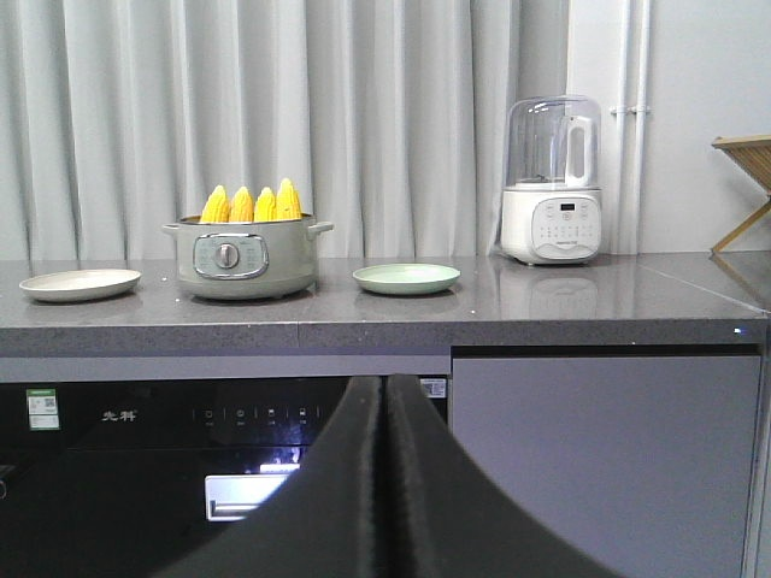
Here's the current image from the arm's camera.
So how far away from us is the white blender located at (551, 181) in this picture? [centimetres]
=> 133.5 cm
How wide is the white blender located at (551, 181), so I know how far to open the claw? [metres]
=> 0.214 m
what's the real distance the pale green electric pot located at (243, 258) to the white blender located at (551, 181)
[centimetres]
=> 72.4 cm
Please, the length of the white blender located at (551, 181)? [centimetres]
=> 36.0 cm
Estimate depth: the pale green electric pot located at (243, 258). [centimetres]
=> 95.8 cm
